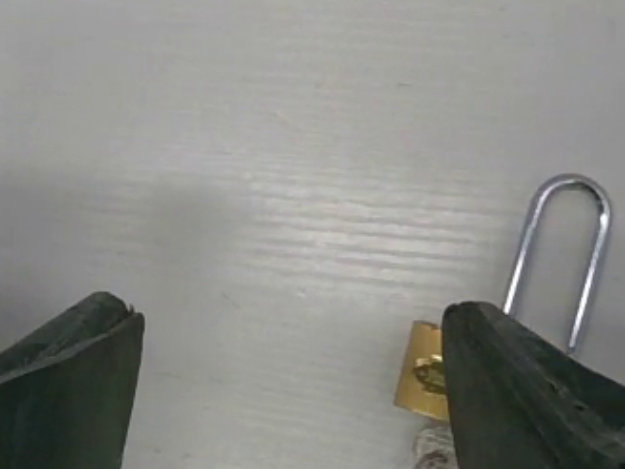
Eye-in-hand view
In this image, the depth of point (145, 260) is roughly 27.4 centimeters.
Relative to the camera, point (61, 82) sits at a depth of 28.3 centimeters.
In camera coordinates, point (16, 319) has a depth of 28.2 centimeters.
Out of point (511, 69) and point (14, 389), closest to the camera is point (14, 389).
